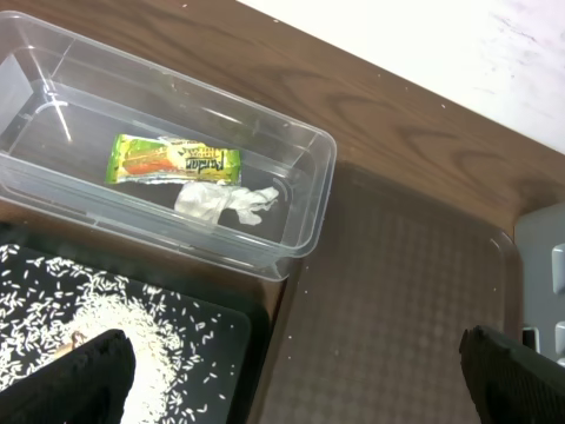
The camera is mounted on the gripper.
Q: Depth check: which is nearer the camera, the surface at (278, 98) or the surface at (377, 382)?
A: The surface at (377, 382)
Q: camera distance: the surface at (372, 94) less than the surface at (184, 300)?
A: No
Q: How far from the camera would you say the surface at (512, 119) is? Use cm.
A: 59.3 cm
